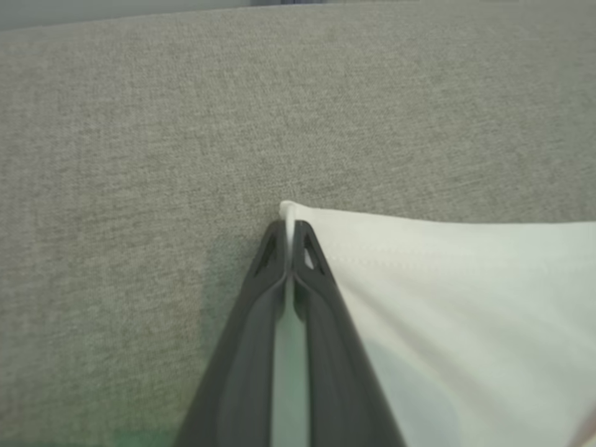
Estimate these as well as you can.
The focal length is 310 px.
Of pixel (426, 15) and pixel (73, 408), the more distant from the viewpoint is pixel (426, 15).
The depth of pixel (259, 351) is 2.6 inches.
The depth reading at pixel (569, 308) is 4.5 inches.
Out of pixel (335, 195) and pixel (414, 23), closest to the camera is pixel (335, 195).
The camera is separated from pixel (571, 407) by 4.1 inches.
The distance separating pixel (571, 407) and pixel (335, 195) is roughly 4.2 inches.
